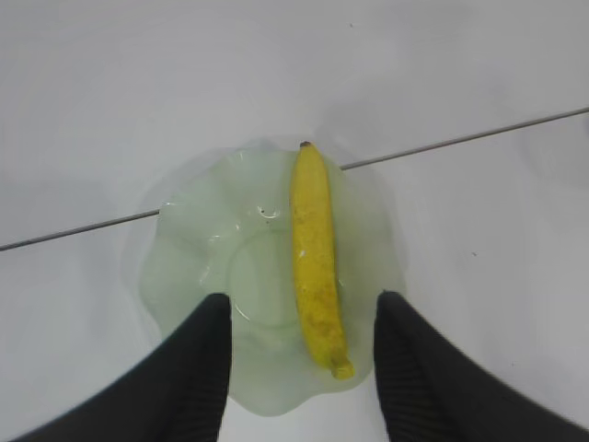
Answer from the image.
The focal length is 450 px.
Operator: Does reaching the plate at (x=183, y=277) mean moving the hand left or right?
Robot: left
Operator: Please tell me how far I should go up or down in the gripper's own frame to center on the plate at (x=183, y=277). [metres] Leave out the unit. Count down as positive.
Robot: 0.129
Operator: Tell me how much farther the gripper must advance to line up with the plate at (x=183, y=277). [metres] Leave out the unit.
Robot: 0.247
